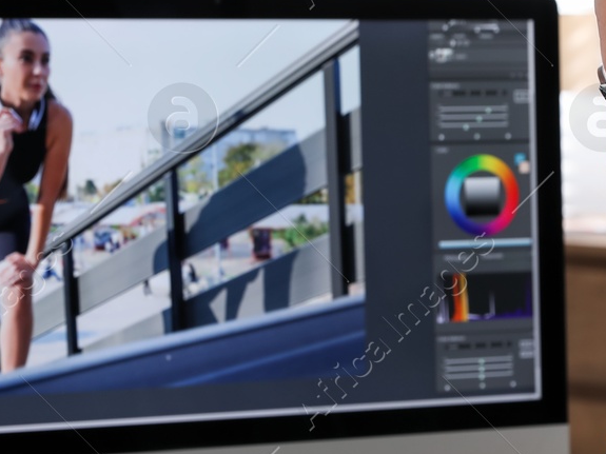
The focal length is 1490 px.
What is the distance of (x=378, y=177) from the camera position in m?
1.52

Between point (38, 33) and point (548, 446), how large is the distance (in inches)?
26.2

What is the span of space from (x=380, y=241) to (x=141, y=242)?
245mm

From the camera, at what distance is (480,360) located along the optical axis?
1542mm

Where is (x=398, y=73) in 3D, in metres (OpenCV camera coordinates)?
(0.10, -0.16, 1.53)

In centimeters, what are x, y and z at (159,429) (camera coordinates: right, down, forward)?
(-14, 20, 145)

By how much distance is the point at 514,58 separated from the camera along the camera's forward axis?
156 centimetres

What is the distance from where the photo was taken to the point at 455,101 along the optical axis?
60.5 inches

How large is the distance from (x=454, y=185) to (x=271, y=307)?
0.75ft

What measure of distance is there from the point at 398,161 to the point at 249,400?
0.29m

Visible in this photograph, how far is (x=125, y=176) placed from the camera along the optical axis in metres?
1.44

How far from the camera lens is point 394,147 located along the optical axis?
152 cm

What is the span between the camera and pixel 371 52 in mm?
1519

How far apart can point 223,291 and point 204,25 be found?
260 millimetres

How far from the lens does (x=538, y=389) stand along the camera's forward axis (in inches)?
61.4

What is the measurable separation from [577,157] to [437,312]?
211 cm

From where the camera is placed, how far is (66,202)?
143 cm

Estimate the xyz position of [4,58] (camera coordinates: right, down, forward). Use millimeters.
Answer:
(-277, -156, 1422)
